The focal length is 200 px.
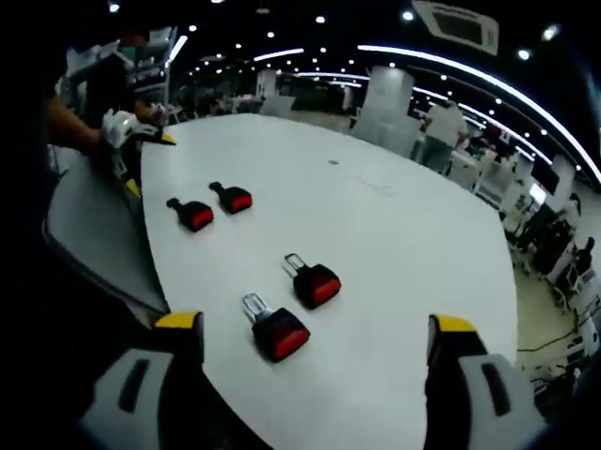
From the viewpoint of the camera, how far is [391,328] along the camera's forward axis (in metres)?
0.222

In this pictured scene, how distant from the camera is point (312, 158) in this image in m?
0.684

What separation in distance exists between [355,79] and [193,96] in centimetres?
432.1

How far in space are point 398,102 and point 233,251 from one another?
17.961 feet

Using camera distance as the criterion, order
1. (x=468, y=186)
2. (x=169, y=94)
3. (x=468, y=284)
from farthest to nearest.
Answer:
1. (x=169, y=94)
2. (x=468, y=186)
3. (x=468, y=284)

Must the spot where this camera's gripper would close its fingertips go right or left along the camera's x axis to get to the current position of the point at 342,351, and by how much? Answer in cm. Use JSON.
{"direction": "right", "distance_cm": 3.7}

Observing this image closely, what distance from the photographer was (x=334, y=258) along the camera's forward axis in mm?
314

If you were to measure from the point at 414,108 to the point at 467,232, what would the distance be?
572.4 cm

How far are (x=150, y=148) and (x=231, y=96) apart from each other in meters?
4.786

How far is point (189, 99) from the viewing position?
3.467m

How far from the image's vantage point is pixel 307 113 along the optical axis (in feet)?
15.043

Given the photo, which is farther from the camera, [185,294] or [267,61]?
[267,61]

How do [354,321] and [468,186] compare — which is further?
[468,186]

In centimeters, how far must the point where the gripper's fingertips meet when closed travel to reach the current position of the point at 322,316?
11.6

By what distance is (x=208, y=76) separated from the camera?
355.3 cm

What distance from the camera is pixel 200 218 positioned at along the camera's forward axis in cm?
31.0

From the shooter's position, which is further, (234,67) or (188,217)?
(234,67)

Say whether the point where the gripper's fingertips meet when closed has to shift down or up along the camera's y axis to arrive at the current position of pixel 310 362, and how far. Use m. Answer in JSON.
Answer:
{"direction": "down", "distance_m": 0.083}

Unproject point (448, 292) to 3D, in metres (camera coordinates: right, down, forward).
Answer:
(0.251, 0.111, 0.274)

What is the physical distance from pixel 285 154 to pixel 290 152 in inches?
1.34

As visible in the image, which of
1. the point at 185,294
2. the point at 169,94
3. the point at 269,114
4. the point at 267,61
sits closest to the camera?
the point at 185,294

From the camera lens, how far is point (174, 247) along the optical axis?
0.277 meters

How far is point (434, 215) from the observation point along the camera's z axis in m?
0.489

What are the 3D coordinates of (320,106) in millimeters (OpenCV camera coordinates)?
(390, -3428, 4729)

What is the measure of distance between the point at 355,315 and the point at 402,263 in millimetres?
146

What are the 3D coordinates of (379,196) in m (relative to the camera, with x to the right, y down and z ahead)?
(0.202, -0.093, 0.517)

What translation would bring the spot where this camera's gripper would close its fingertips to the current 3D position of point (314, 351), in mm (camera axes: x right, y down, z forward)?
(4, 74, 68)
